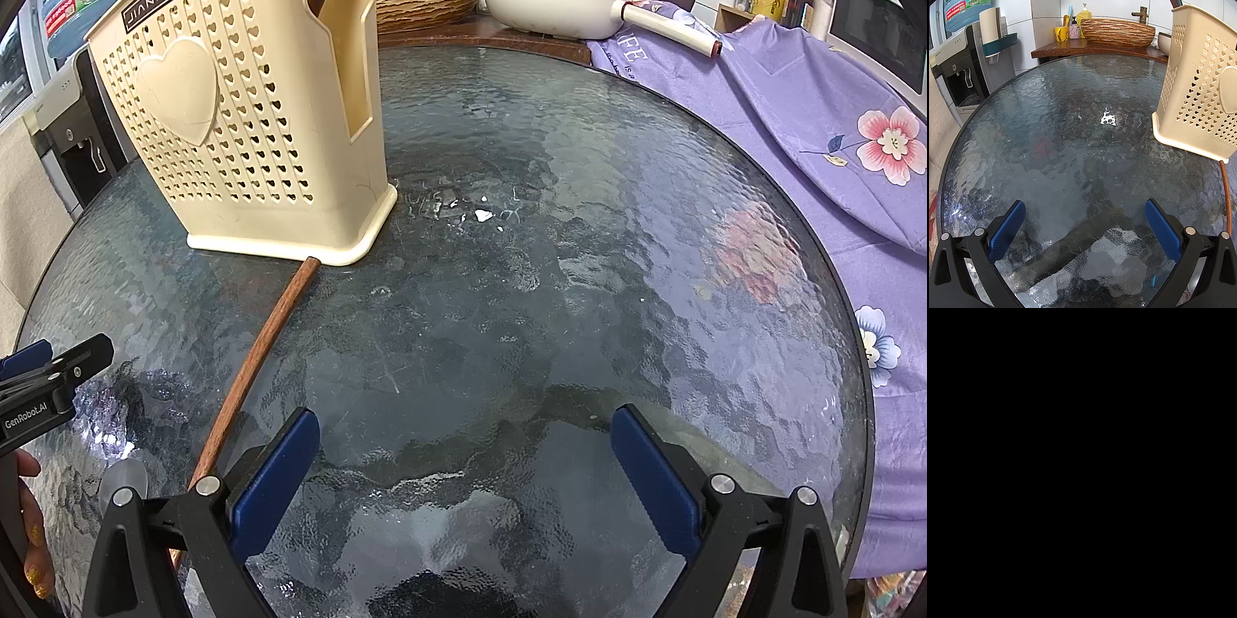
1. Is it the case that the wooden shelf located at (1062, 48) is closer to the camera than pixel (1068, 144)?
no
2. Along the viewing direction, how far away is pixel (1119, 156)? Answer in cm.
Estimated at 14.6 cm.
3. whether pixel (1061, 187) is farther from the viewer than pixel (1160, 70)
no
4. Can you measure pixel (1072, 59) to the wooden shelf located at (1062, 48)? Answer in cm.
It's about 24.2 cm.
5. Which is further into the scene, pixel (1123, 136) or pixel (1072, 59)?
Pixel (1072, 59) is further.
6. Compute the depth of pixel (1204, 150) in camera coordinates. Answer in cm.
Maybe 13.7 cm.
